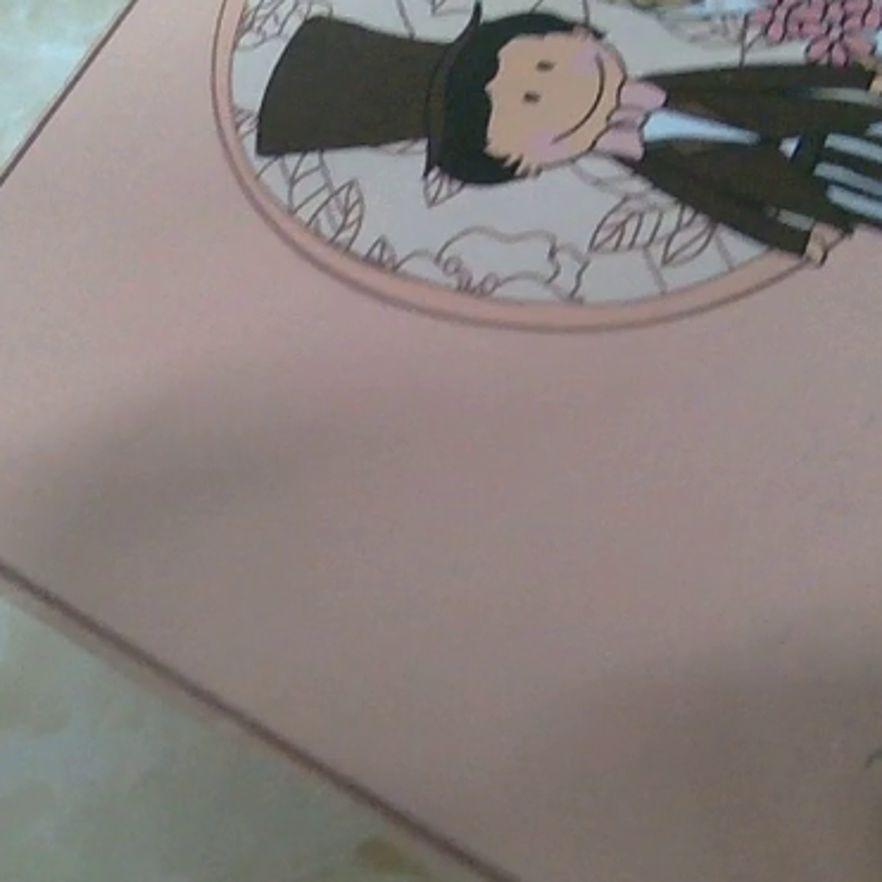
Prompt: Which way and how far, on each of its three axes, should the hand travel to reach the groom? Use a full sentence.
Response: For the jaws to reach the groom, they need to travel 1.7in to the right, 2.1in up and 2.1in forward.

